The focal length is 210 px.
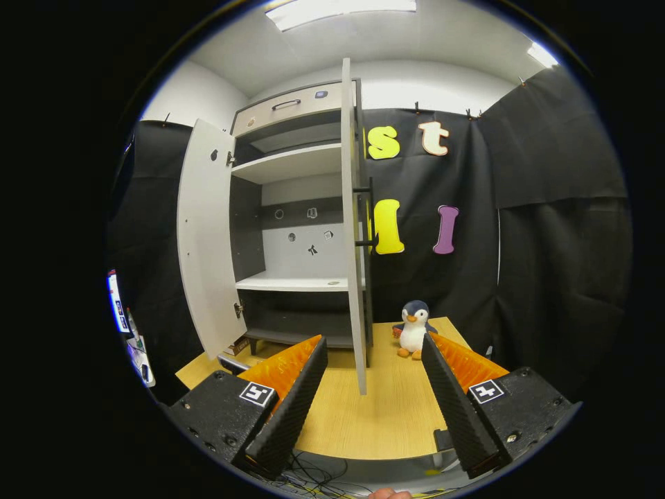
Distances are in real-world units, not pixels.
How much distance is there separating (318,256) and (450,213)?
0.70 metres

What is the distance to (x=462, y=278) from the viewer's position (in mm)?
958

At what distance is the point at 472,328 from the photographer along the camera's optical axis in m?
0.96

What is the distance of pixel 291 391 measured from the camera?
0.08 metres

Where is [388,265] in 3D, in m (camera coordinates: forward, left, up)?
(1.017, -0.275, -0.091)

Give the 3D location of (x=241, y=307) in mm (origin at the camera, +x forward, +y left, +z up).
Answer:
(674, 339, -223)

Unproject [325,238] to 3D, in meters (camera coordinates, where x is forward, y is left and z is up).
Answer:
(0.857, 0.028, 0.053)

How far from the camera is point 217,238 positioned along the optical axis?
604 mm

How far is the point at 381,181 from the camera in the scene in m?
0.99

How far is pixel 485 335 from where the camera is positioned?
933 millimetres

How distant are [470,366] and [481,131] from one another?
1.47 m

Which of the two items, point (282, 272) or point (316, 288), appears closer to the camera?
point (316, 288)

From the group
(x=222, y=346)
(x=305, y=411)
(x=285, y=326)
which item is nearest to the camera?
(x=305, y=411)

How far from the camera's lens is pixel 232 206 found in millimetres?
686

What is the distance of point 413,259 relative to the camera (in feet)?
3.27

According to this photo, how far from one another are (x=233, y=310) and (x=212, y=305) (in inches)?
4.33

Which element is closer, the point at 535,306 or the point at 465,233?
the point at 535,306

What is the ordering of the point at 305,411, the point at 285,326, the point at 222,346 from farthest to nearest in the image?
the point at 285,326 > the point at 222,346 > the point at 305,411

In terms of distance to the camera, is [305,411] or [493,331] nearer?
[305,411]

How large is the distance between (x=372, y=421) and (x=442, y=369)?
0.44 m

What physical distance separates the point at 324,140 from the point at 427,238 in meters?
0.73

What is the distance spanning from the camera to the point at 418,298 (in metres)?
1.01

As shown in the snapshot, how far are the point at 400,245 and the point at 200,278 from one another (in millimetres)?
885
